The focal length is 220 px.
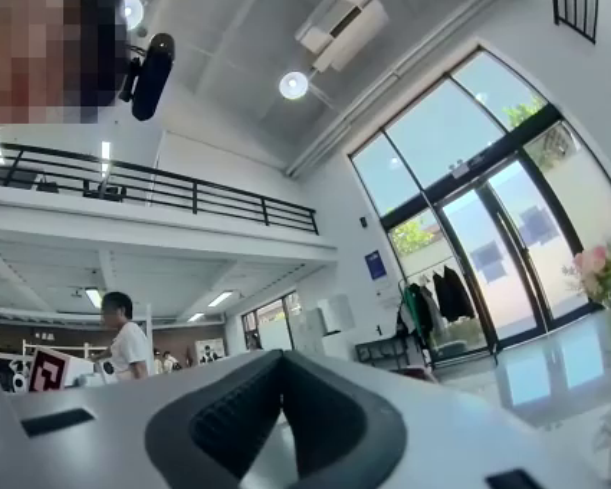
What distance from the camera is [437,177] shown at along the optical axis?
3249 millimetres

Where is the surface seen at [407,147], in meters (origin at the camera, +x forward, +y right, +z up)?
(3.668, 1.925, 1.787)

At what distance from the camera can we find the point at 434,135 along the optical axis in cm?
329.6

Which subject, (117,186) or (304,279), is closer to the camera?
(117,186)

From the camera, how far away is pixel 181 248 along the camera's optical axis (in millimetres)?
2487

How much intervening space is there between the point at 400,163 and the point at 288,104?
2.67m

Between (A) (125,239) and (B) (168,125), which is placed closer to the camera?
(A) (125,239)

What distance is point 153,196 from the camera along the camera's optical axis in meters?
2.72

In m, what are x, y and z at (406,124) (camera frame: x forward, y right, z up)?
(3.691, 1.977, 2.290)

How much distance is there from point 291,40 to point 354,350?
5709 millimetres

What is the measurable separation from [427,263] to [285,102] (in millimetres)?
4227

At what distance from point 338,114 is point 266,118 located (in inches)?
63.17

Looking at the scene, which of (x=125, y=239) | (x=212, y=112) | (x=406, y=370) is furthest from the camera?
(x=212, y=112)

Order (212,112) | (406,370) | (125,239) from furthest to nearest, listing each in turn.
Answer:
1. (212,112)
2. (406,370)
3. (125,239)

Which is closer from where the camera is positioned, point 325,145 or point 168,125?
point 168,125

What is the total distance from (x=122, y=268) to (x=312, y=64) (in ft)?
16.23

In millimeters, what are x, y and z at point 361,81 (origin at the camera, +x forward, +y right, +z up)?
(3694, 1188, 3265)

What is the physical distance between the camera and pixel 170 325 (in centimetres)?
526.4

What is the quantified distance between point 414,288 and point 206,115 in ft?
16.59

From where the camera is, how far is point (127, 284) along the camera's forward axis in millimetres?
3223

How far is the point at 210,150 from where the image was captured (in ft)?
12.78

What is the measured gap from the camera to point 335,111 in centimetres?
411.7

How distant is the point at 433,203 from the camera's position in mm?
3280
